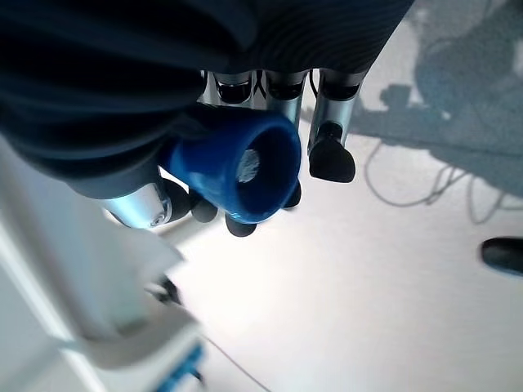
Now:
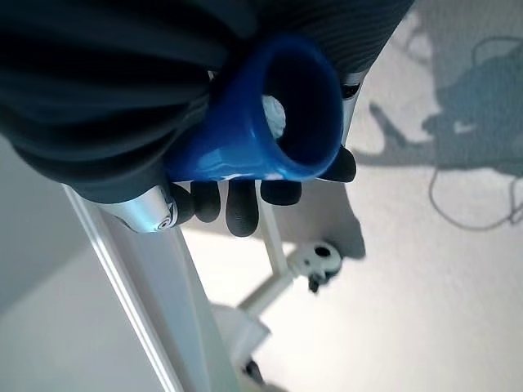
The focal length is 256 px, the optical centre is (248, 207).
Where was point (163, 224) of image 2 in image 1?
on the gripper
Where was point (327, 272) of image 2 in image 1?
hidden
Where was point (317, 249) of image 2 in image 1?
hidden
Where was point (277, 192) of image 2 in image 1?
moved
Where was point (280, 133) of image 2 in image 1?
moved
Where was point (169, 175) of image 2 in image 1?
on the gripper
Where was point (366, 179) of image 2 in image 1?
hidden
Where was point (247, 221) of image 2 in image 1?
moved
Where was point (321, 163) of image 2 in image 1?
on the gripper
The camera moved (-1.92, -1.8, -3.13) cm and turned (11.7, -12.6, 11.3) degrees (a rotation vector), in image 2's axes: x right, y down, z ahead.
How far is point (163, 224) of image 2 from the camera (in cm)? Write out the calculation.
Same point in image 1: it moves with the camera, so can't triangulate
Estimated depth ≈ 10.6 cm
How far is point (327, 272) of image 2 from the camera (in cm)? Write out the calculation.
Same point in image 1: hidden, so can't triangulate
Estimated depth ≈ 65.8 cm
